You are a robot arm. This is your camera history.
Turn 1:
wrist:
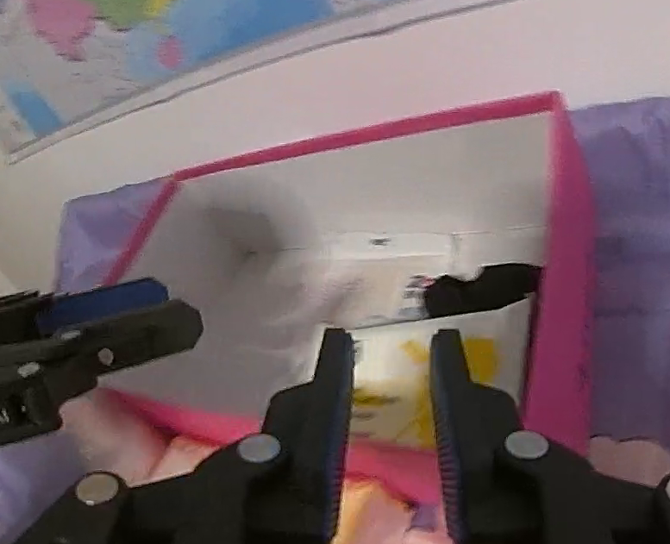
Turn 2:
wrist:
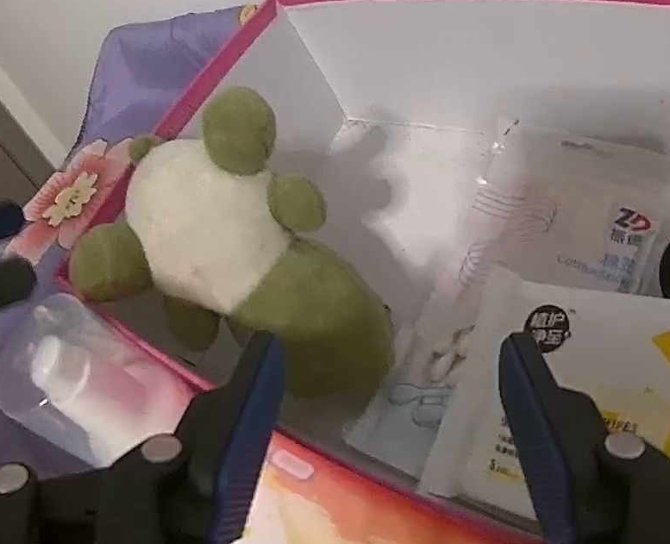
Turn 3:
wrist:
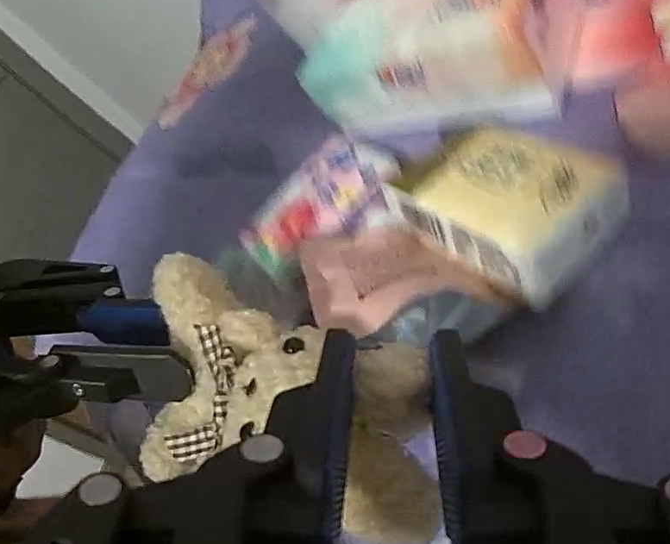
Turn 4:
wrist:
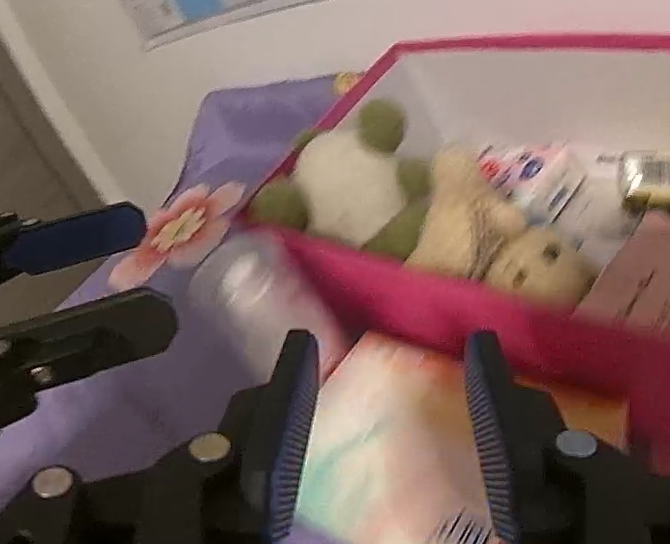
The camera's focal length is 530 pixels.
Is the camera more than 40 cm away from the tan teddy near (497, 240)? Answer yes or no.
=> No
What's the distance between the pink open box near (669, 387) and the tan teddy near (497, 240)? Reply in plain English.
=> Just about 9.6 cm.
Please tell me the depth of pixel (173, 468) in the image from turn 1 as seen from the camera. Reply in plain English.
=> Approximately 25.5 cm.
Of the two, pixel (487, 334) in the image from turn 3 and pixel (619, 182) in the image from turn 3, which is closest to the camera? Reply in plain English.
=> Pixel (619, 182) in the image from turn 3, by the look of it.
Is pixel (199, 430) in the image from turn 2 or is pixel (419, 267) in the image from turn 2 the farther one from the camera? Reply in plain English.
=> I think pixel (419, 267) in the image from turn 2.
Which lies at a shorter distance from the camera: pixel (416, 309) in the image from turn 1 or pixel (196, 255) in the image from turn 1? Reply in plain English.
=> Pixel (416, 309) in the image from turn 1 is nearer the lens.
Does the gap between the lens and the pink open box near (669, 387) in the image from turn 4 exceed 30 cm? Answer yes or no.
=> No
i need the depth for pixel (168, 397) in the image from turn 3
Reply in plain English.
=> That's 16.7 cm.
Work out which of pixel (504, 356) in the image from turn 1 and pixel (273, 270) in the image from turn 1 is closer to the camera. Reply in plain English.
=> That's pixel (504, 356) in the image from turn 1.
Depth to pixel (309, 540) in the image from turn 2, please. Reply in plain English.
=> Roughly 13.6 cm from the viewpoint.
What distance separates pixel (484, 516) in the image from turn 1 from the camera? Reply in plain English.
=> It's about 7.1 cm away.
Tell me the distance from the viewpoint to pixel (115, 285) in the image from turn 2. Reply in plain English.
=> Maybe 17.7 cm.
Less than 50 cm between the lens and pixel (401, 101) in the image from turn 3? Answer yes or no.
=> Yes
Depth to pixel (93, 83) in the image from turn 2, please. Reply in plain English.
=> The depth is 51.9 cm.
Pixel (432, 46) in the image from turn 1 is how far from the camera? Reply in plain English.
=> 30.9 cm.
